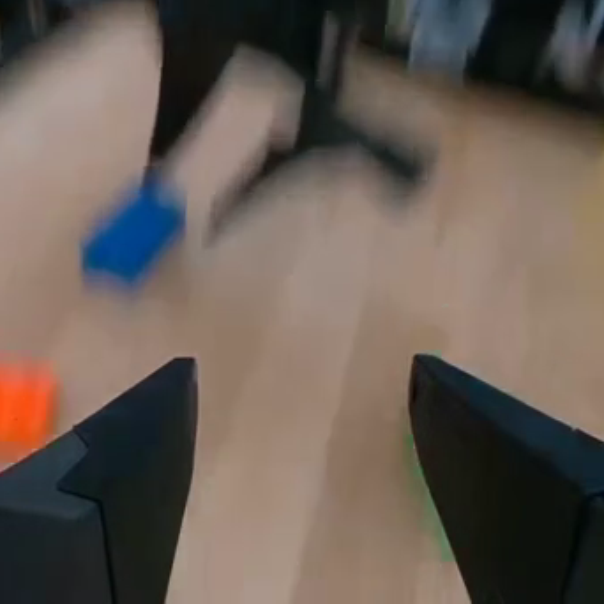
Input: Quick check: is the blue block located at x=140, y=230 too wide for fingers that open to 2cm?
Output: yes
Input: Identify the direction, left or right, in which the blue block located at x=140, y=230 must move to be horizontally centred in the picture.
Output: right
